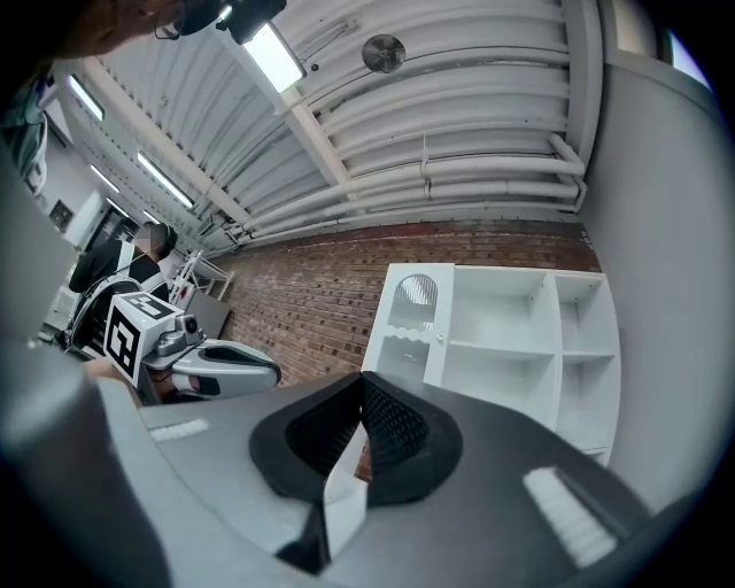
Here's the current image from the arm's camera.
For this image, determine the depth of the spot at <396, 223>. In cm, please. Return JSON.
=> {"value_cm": 141.4}
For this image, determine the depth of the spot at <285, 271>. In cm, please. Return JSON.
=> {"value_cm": 183.1}
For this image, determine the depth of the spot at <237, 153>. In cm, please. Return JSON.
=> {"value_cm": 144.0}
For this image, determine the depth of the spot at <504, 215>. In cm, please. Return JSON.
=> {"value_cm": 97.8}
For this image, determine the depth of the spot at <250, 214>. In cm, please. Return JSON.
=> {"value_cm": 250.6}
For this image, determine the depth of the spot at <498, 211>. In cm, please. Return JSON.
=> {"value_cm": 98.4}
